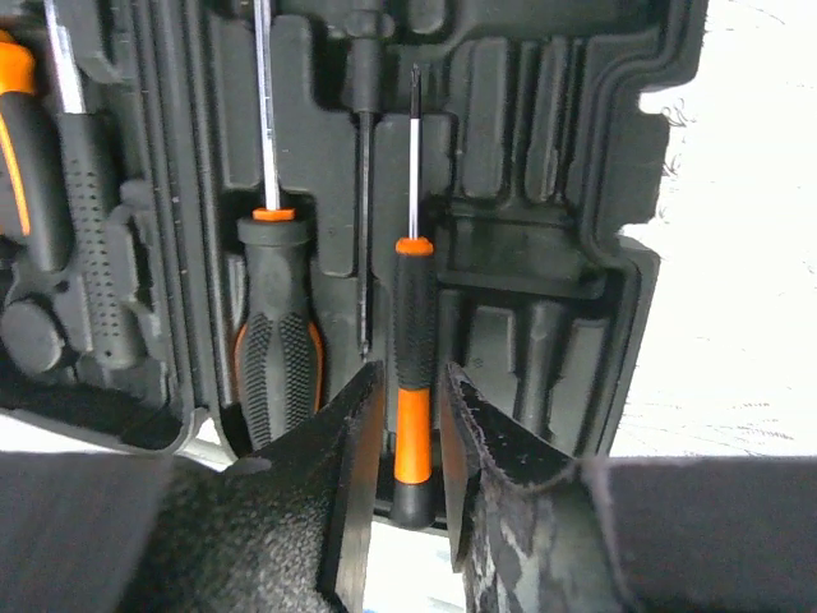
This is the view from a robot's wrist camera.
**Does the small screwdriver at 412,300 appear to the left or to the right of the longer screwdriver at 89,169 in the frame? Answer in JSON.**
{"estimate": "right"}

**In comparison with the orange-and-black handle at 35,217, is the small screwdriver at 412,300 positioned left or right in the photo? Answer in JSON.**
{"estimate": "right"}

**Relative to the photo, should the longer screwdriver at 89,169 be pushed down or up so it arrives at the small screwdriver at 412,300? Answer in JSON.**
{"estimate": "down"}

**Is 4.3 cm forward too far, in the sense that the gripper's fingertips would go past the longer screwdriver at 89,169? Answer in JSON.**
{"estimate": false}

